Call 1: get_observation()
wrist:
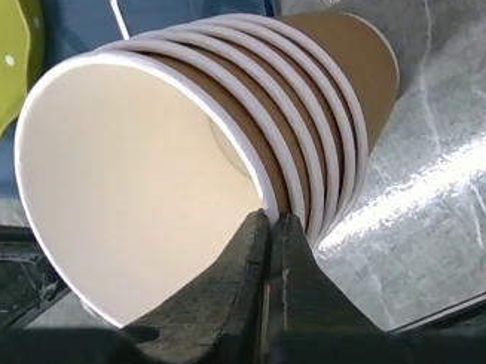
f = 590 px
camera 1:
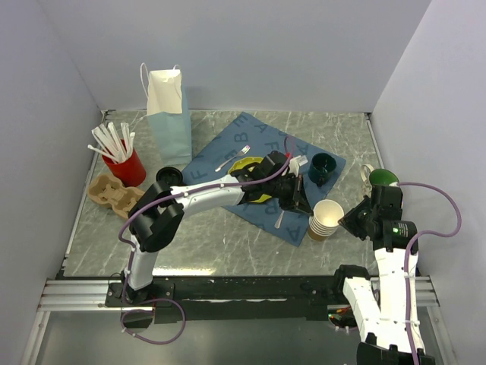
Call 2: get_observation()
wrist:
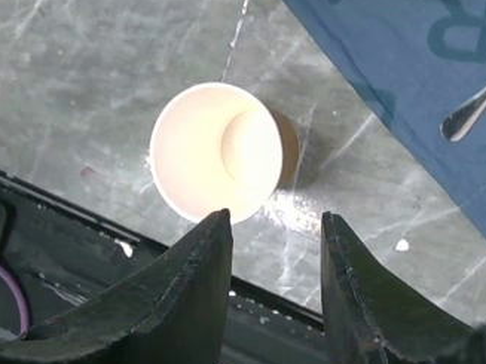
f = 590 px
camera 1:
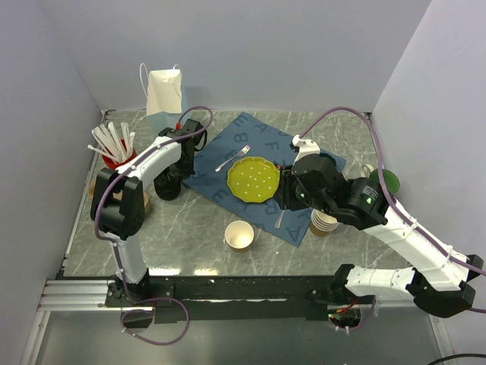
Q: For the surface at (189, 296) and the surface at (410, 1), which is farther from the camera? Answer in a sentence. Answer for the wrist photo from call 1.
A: The surface at (410, 1) is further.
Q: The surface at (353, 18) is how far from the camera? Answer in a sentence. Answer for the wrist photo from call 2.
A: The surface at (353, 18) sits about 16.1 inches away.
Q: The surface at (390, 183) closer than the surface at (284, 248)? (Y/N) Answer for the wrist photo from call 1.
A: N.
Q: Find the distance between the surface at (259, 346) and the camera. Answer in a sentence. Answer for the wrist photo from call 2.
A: The surface at (259, 346) sits about 18.1 inches away.
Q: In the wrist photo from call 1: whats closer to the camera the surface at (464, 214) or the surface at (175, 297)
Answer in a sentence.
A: The surface at (175, 297) is closer to the camera.
